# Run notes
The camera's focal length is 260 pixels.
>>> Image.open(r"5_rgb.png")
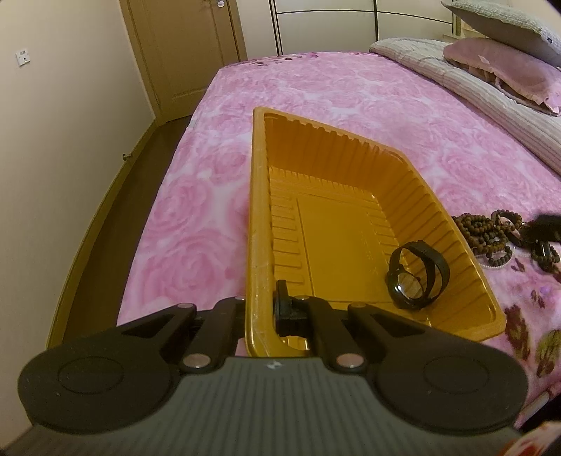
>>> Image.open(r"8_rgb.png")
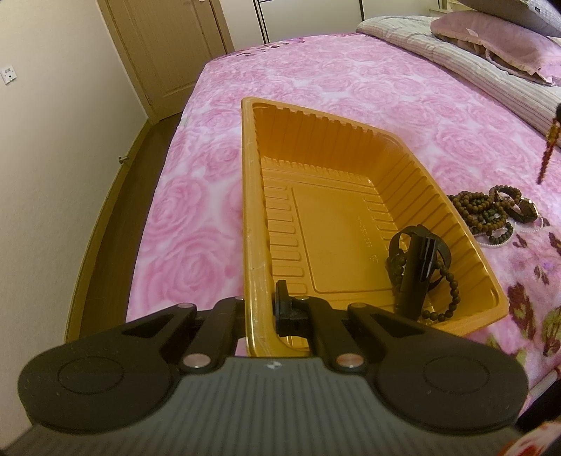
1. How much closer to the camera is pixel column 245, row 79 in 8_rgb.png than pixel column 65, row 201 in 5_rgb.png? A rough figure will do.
27 centimeters
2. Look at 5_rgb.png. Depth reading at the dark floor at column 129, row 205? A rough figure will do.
136 centimeters
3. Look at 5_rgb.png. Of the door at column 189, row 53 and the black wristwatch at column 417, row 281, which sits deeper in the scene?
the door
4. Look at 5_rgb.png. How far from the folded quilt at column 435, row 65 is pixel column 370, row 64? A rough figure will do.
29 centimeters
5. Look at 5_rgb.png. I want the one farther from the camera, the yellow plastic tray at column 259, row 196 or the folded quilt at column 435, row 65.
the folded quilt
